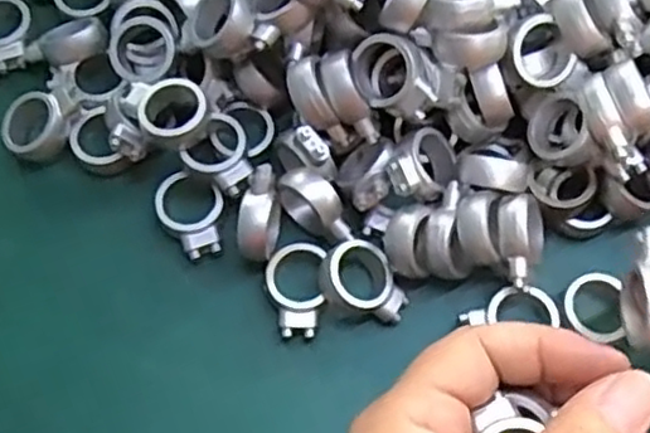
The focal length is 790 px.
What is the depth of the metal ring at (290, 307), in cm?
28.6
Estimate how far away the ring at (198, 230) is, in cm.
29.7
